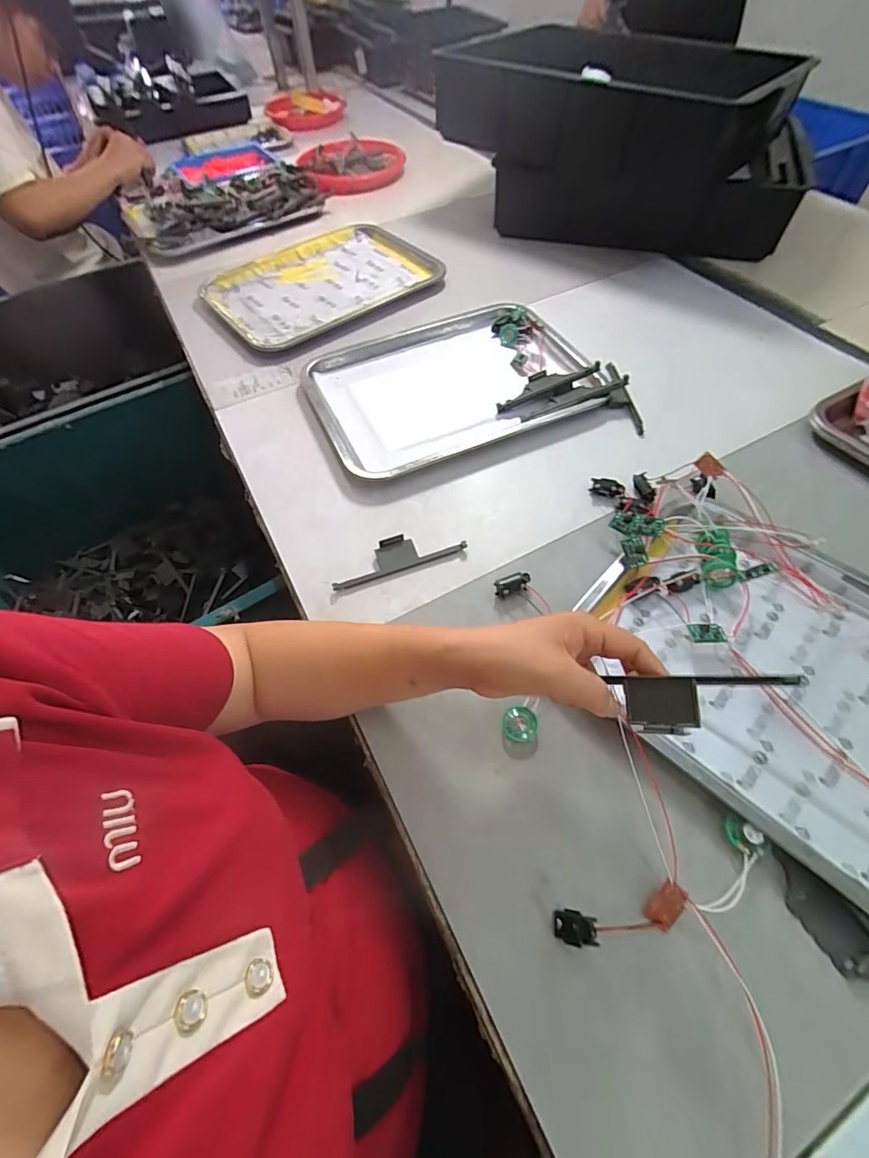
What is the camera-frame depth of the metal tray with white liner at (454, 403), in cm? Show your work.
Edges: (327, 436), (577, 350)
True size across the line of sight ≈ 34.9 cm
Size in pixels = √((577 − 327)² + (436 − 350)²) = 264 px
Focal length ≈ 460 px
Depth = focal length × true size ÷ size in pixels = 460 × 34.9 ÷ 264 = 60.8 cm
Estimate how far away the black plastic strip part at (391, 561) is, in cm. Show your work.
Edges: (332, 584), (467, 542)
True size across the line of sight ≈ 14.3 cm
Size in pixels = √((467 − 332)² + (584 − 542)²) = 141 px
Depth = focal length × true size ÷ size in pixels = 460 × 14.3 ÷ 141 = 46.7 cm
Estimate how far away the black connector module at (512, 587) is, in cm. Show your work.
Edges: (494, 592), (530, 578)
True size across the line of sight ≈ 3.7 cm
Size in pixels = √((530 − 494)² + (592 − 578)²) = 39 px
Depth = focal length × true size ÷ size in pixels = 460 × 3.7 ÷ 39 = 43.6 cm
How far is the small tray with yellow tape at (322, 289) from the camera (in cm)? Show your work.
Edges: (225, 326), (418, 249)
True size across the line of sight ≈ 34.6 cm
Size in pixels = √((418 − 225)² + (326 − 249)²) = 208 px
Depth = focal length × true size ÷ size in pixels = 460 × 34.6 ÷ 208 = 76.5 cm
